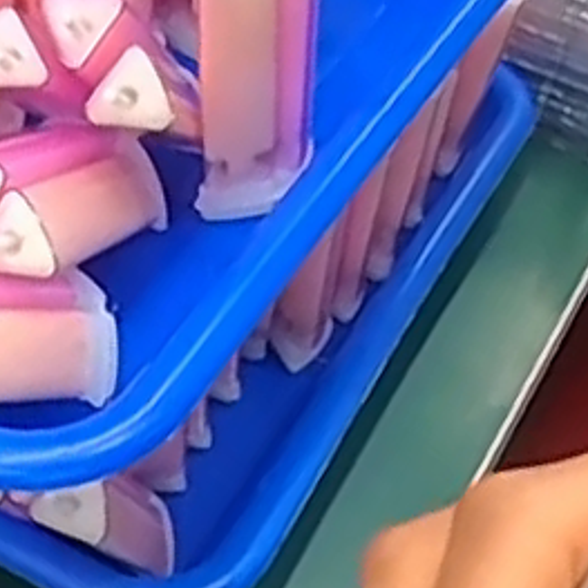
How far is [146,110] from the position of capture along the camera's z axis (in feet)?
0.775

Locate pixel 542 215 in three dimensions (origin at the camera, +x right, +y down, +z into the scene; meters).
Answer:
(0.089, -0.028, 0.456)

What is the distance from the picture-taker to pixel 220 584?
28.1 centimetres

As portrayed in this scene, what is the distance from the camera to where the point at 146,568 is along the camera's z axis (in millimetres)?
289

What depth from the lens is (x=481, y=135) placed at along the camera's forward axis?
422mm

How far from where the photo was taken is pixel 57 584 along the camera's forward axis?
27.6cm

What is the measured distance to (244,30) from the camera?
25.6 cm

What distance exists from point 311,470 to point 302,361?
0.051 metres

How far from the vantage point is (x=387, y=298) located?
374 millimetres

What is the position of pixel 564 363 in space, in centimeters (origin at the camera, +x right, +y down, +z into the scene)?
(17.3, 4.5, 81.4)

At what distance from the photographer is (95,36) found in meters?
0.239

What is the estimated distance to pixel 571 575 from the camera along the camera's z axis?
0.543 ft

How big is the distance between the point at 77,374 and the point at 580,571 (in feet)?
0.345

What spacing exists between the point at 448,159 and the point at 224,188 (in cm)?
15.9

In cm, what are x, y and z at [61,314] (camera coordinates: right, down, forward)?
(-4.4, 0.4, 23.2)
